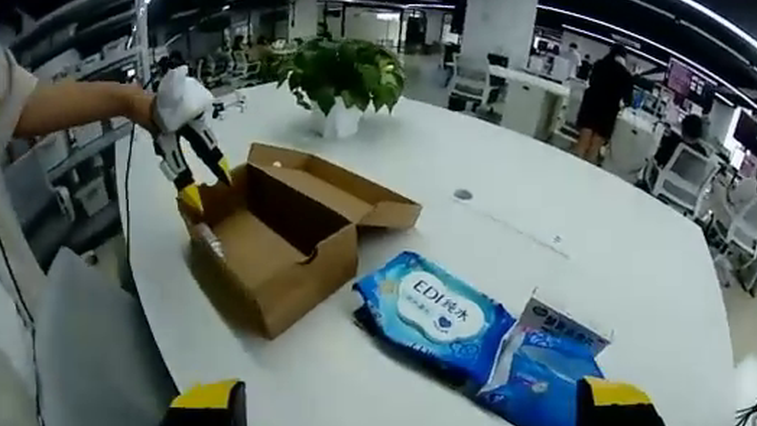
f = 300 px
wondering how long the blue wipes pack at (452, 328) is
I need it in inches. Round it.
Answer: 7 in.
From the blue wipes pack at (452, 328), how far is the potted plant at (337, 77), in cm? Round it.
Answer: 67 cm.
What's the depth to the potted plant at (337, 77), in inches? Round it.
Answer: 26 in.
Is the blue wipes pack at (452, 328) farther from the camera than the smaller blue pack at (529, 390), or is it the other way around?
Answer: The blue wipes pack.
